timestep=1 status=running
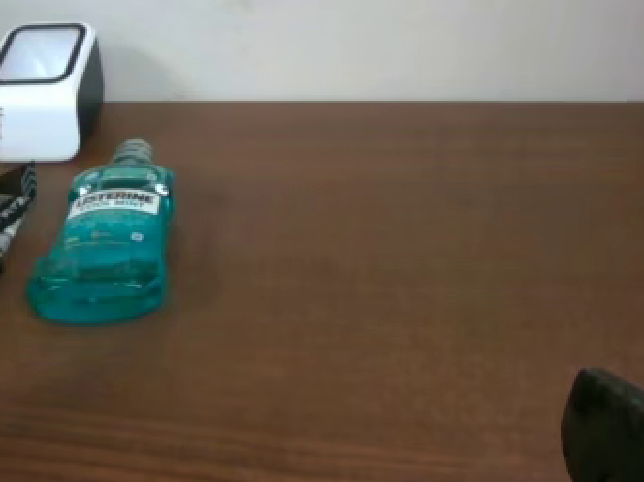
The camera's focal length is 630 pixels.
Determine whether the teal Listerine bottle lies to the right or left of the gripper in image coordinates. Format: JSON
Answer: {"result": "left"}
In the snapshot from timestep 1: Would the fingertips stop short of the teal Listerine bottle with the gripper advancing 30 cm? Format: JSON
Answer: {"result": false}
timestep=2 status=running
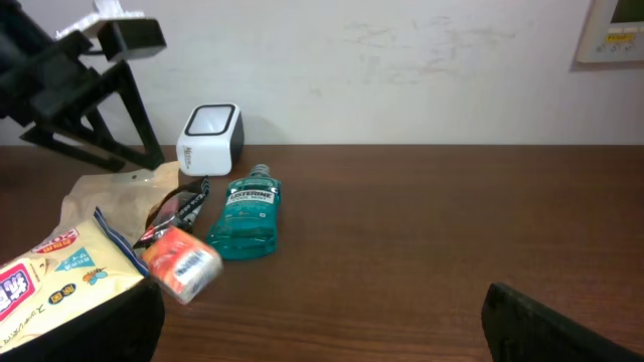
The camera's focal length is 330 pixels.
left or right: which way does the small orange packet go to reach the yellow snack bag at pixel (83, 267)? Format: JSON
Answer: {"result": "left"}
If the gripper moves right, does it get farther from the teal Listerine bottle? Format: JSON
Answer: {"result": true}
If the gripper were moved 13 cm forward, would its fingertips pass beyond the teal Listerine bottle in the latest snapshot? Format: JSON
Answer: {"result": false}
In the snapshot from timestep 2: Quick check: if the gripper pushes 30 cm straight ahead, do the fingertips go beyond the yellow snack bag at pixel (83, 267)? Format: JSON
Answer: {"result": true}
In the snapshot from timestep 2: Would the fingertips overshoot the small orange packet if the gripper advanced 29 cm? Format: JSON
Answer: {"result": true}
